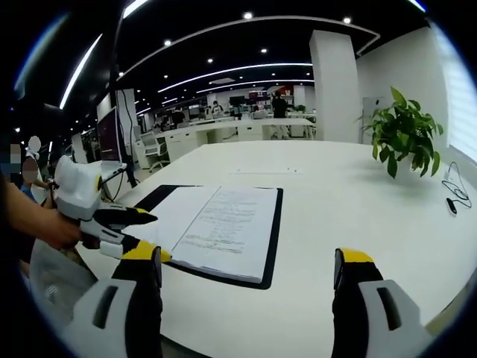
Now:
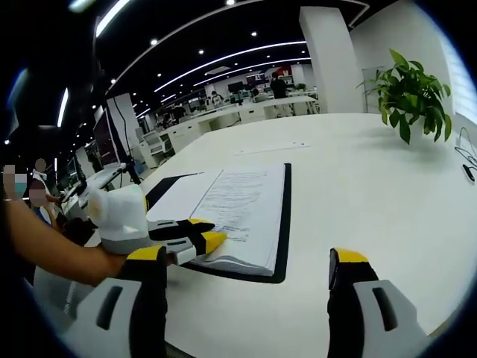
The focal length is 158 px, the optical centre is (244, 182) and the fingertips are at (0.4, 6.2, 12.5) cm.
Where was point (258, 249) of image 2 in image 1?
[250, 260]
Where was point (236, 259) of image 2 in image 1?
[230, 268]
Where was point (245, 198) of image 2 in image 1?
[241, 215]
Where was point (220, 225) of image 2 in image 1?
[216, 236]
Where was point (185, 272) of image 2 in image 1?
[181, 274]
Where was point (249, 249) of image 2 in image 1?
[243, 260]
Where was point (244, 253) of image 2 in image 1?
[238, 264]
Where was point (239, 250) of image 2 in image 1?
[234, 260]
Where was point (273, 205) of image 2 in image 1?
[265, 224]
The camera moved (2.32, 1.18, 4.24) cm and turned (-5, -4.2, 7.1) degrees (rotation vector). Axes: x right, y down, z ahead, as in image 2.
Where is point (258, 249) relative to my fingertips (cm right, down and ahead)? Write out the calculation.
Match in image 1: (250, 260)
Lens distortion: small
Without the rotation = (250, 260) rotated by (5, 4.2, -7.1) degrees = (270, 242)
Disparity in x = 270 - 258 = 12 px
Pixels from centre = 270 - 244 = 26 px
Depth = (focal length * move right - pixels from centre * move ahead) / disparity = (158 * 2.32 - 26 * 4.24) / 12 = (366.56 - 110.24) / 12 = 256.32 / 12 = 21.4 cm
Right of the camera ≈ 2.0 cm
Down from the camera ≈ 9.7 cm
Offset = (right, down, depth) - fingertips = (2.0, 9.7, 21.4) - (0.4, 6.2, 12.5) = (1.6, 3.5, 8.9) cm
Would closing now pinch that exact spot? no
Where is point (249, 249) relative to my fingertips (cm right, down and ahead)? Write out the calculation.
Match in image 1: (243, 260)
Lens distortion: small
Without the rotation = (243, 260) rotated by (5, 4.2, -7.1) degrees = (263, 243)
Disparity in x = 263 - 249 = 14 px
Pixels from centre = 263 - 244 = 19 px
Depth = (focal length * move right - pixels from centre * move ahead) / disparity = (158 * 2.32 - 19 * 4.24) / 14 = (366.56 - 80.56) / 14 = 286 / 14 = 20.4 cm
Right of the camera ≈ 0.6 cm
Down from the camera ≈ 9.2 cm
Offset = (right, down, depth) - fingertips = (0.6, 9.2, 20.4) - (0.4, 6.2, 12.5) = (0.2, 3.0, 7.9) cm
Would closing now pinch that exact spot? no
